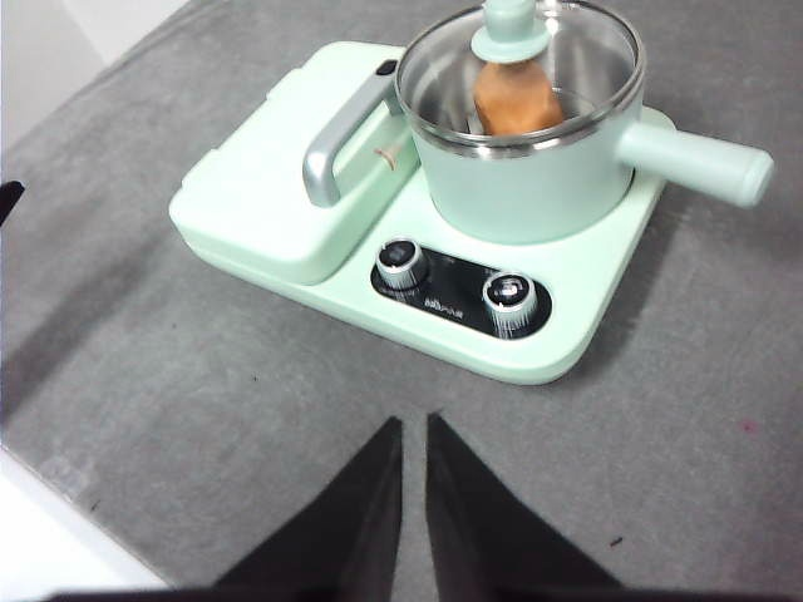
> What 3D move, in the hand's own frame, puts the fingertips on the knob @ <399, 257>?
left: 0.9 cm, then down: 4.2 cm, then forward: 26.7 cm
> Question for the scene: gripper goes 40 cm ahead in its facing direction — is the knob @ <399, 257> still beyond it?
no
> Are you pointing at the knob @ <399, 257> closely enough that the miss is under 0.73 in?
no
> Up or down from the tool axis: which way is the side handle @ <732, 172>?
up
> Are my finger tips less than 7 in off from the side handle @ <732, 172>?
no
